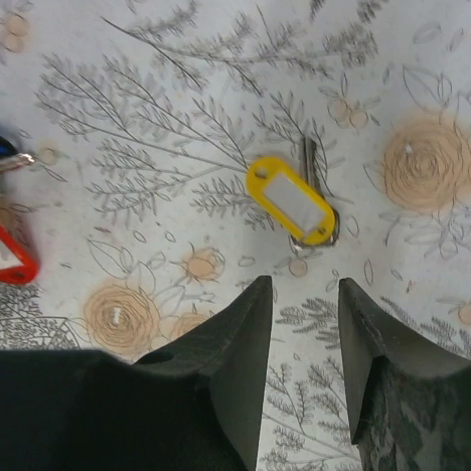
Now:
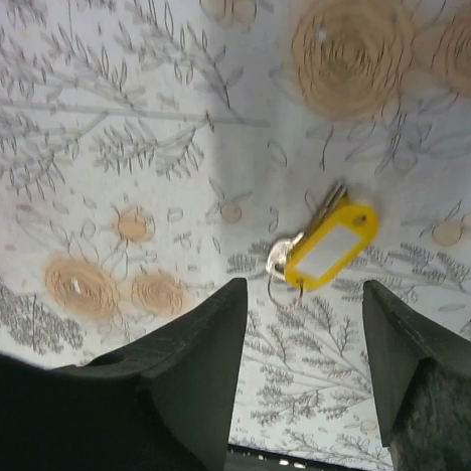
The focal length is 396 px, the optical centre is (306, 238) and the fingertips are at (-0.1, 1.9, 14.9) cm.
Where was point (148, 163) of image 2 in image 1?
[240, 213]
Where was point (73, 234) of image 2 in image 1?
[139, 263]
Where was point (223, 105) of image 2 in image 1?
[322, 180]
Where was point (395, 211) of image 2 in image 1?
[433, 289]
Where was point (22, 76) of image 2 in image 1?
[161, 124]
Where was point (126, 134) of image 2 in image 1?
[231, 185]
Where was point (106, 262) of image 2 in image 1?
[160, 295]
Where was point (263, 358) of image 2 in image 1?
[280, 417]
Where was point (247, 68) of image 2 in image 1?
[348, 159]
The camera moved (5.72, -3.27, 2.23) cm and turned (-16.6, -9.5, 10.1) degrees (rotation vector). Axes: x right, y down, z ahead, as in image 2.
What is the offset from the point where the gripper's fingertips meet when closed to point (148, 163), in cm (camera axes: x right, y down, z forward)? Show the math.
Match in image 1: (240, 213)
Lens distortion: small
With the camera's turn undone = (240, 213) rotated by (16.6, 9.5, -10.1) degrees = (290, 101)
Shift in x = 290 − 148 = 142 px
Pixels from centre = 290 − 306 = -16 px
Depth = (focal length × move right − pixels from centre × move ahead) / shift = (396 × 5.72 − (-16) × 2.23) / 142 = (2265.12 − (-35.68)) / 142 = 2300.8 / 142 = 16.2 cm
Right of the camera = (x − centre x) × depth / focal length = (148 − 306) × 16.2 / 396 = -6.5 cm
Down from the camera = (y − centre y) × depth / focal length = (163 − 238) × 16.2 / 396 = -3.1 cm
Offset = (right, down, depth) − fingertips = (-6.5, -3.1, 16.2) − (-0.1, 1.9, 14.9) = (-6.4, -5.0, 1.3) cm
Between the fingers? no
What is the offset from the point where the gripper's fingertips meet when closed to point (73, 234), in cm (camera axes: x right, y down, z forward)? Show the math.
Match in image 1: (139, 263)
Lens distortion: small
With the camera's turn undone = (139, 263) rotated by (16.6, 9.5, -10.1) degrees = (207, 171)
Shift in x = 207 − 73 = 134 px
Pixels from centre = 207 − 306 = -99 px
Depth = (focal length × move right − pixels from centre × move ahead) / shift = (396 × 5.72 − (-99) × 2.23) / 134 = (2265.12 − (-220.77)) / 134 = 2485.89 / 134 = 18.6 cm
Right of the camera ≈ -11.1 cm
Down from the camera ≈ -0.1 cm
Offset = (right, down, depth) − fingertips = (-11.1, -0.1, 18.6) − (-0.1, 1.9, 14.9) = (-11.0, -2.0, 3.7) cm
Between the fingers? no
